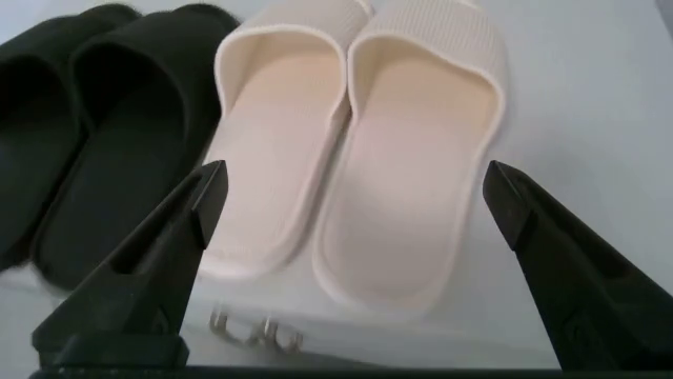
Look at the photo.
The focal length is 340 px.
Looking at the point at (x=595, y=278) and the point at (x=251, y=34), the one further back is the point at (x=251, y=34).
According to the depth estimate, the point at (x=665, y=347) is six centimetres from the camera.
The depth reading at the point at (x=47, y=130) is twenty-eight centimetres.
